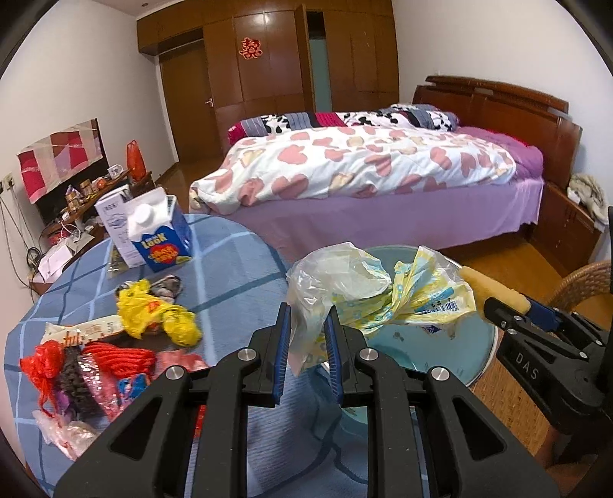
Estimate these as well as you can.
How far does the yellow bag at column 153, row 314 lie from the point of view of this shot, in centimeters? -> 19.1 centimeters or so.
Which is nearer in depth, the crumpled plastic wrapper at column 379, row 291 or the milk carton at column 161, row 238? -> Going with the crumpled plastic wrapper.
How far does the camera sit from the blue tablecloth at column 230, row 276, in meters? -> Looks like 0.274 meters.
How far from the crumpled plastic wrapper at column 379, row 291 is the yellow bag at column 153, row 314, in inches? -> That's roughly 8.1 inches.
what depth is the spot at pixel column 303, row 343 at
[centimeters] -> That's 11.1 centimeters.
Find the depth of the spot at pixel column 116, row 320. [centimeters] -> Around 19.9 centimeters.
